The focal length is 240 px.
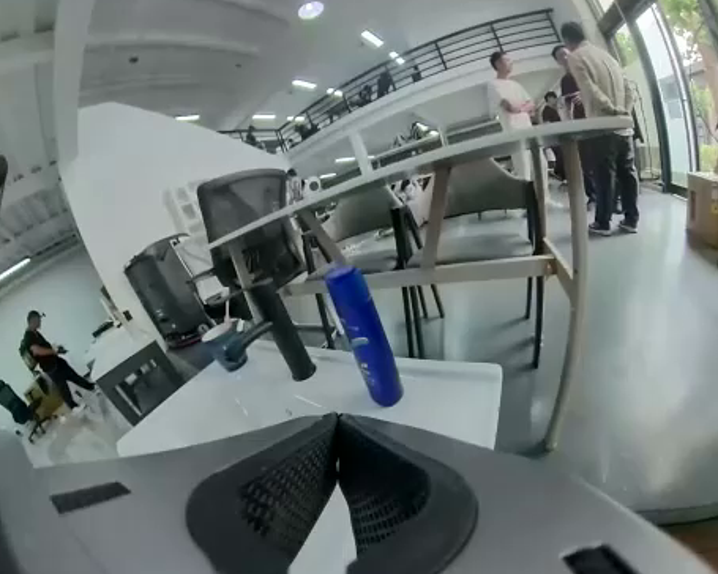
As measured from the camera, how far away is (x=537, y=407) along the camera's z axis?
60.8cm

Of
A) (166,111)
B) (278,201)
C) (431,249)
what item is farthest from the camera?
(166,111)

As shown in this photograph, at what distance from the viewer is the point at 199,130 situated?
3208mm

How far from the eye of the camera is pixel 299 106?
18.781ft

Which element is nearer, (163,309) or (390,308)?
(390,308)

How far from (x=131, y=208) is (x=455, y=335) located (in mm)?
3739

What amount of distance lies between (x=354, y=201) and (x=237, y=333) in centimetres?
89.4

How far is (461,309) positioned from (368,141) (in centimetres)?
626.9

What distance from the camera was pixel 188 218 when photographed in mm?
2956

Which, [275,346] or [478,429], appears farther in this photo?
[275,346]

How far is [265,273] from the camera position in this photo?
41.08 inches

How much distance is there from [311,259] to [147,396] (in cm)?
132.5

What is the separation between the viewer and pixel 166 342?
6.626 ft

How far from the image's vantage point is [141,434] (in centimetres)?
31.2

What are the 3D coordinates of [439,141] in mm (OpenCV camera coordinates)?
(1843, -3317, 4882)

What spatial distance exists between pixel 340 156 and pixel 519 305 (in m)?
6.96

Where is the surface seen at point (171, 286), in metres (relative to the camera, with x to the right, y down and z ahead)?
(-1.762, -0.030, 1.871)

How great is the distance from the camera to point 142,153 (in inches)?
94.21

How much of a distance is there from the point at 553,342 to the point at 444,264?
2.018 ft

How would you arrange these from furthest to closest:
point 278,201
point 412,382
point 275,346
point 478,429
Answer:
point 278,201, point 275,346, point 412,382, point 478,429

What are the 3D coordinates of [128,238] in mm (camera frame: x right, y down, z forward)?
(-2776, -637, 2151)

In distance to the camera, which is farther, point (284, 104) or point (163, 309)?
point (284, 104)

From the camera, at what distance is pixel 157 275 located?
5.905 feet
